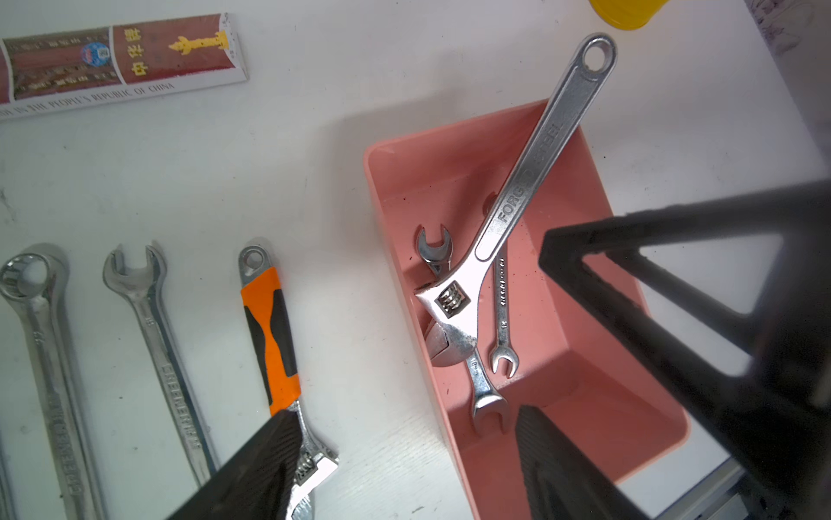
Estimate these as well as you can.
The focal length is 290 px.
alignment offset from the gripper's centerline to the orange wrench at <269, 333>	Left 0.105 m and down 0.057 m.
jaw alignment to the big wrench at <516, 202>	Right 0.073 m and up 0.029 m.
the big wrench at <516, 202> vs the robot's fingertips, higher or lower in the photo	Higher.
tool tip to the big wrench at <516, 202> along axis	0.132 m.
